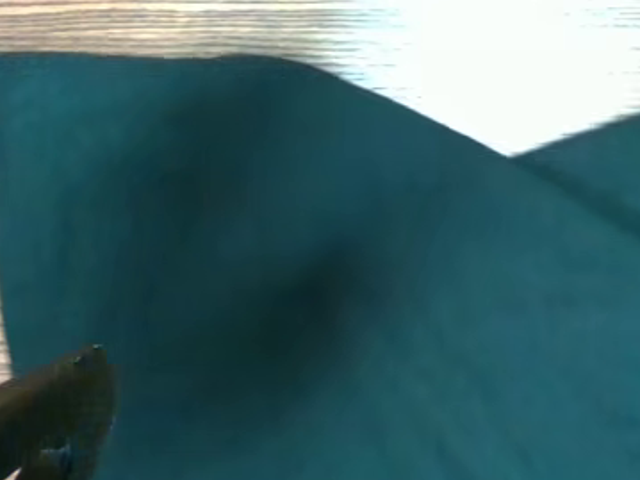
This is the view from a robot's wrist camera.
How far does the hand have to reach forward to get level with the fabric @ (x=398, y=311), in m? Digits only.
0.163

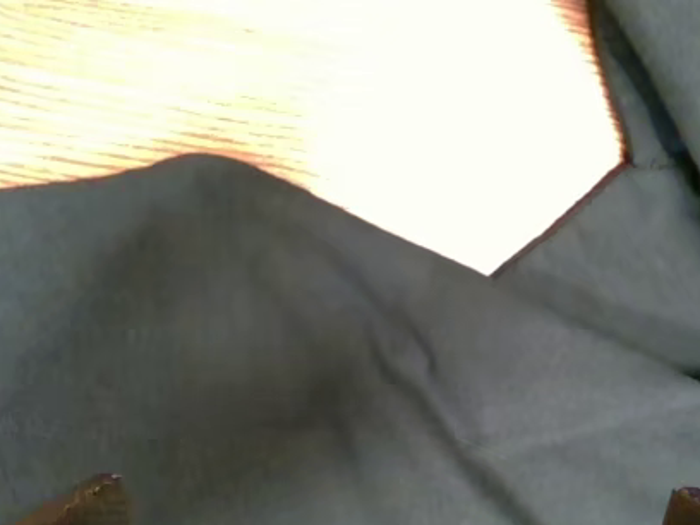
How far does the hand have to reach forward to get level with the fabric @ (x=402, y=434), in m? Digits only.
0.133

